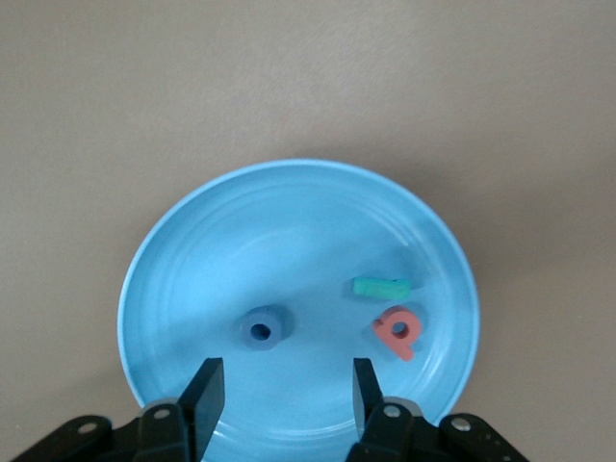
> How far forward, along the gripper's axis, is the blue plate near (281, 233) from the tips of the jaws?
The forward offset of the blue plate near (281, 233) from the gripper's fingertips along the approach axis is 5.3 centimeters.
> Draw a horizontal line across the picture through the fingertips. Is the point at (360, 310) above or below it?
The point at (360, 310) appears above the fingertips in the picture.
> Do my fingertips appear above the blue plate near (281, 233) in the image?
No.
